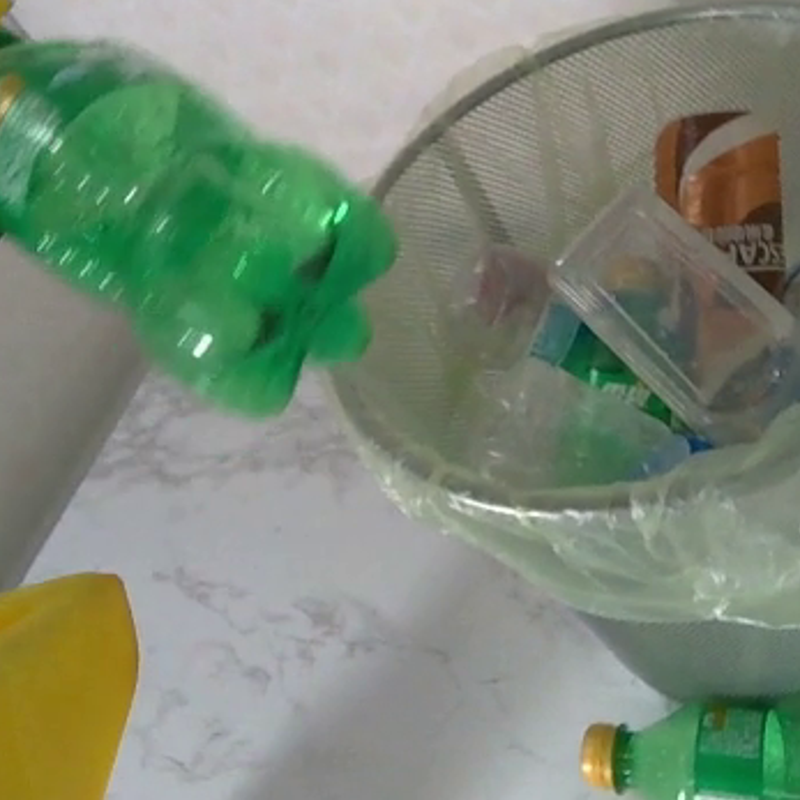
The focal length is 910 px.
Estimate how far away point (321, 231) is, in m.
0.210
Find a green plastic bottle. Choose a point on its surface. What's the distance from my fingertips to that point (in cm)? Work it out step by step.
Where the fingertips would meet: at (491, 627), depth: about 9.3 cm
Green plastic bottle: at (234, 240), depth: about 20.6 cm
Forward = object depth - fingertip depth = 20.6 - 9.3 = 11.3 cm
Right of the fingertips: about -5.8 cm
Down from the fingertips: about -4.4 cm
Straight-line distance = sqrt(forward^2 + right^2 + down^2) = sqrt(11.3^2 + (-5.8)^2 + (-4.4)^2) = 13.4 cm
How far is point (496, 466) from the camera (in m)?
0.340
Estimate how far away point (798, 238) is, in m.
0.452
